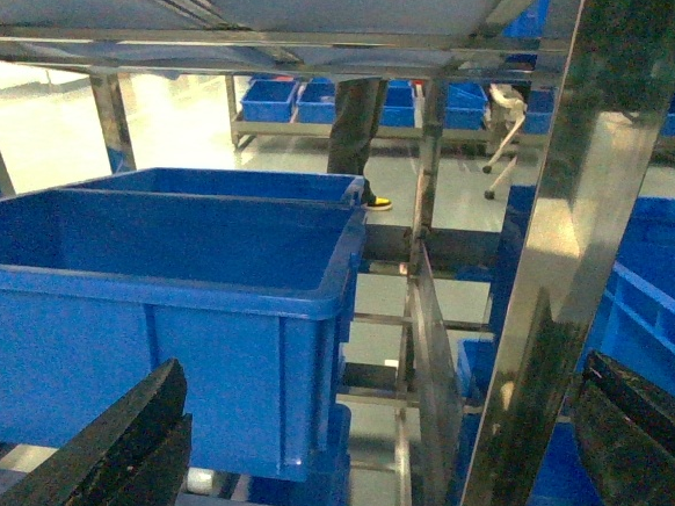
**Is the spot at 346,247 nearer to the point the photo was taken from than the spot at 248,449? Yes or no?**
no

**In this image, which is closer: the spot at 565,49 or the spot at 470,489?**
the spot at 565,49

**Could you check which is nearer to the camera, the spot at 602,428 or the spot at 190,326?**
the spot at 602,428

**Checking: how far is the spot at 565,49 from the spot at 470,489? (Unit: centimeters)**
about 25.0 centimeters

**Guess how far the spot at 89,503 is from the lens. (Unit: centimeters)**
about 7.0 centimeters

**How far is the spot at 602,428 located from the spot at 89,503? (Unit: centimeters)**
about 9.1 centimeters

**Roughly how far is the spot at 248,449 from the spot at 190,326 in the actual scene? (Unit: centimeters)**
about 11.9 centimeters

